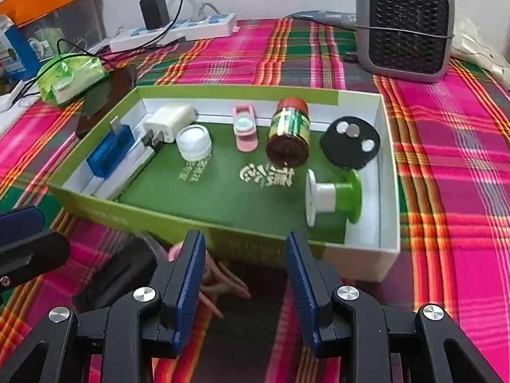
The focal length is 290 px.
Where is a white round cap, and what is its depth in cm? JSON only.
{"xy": [193, 139], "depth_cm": 22.8}
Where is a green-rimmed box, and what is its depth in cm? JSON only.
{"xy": [245, 203], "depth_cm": 19.7}
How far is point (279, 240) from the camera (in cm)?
13.6
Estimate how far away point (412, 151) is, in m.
0.21
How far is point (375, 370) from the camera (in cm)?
4.9
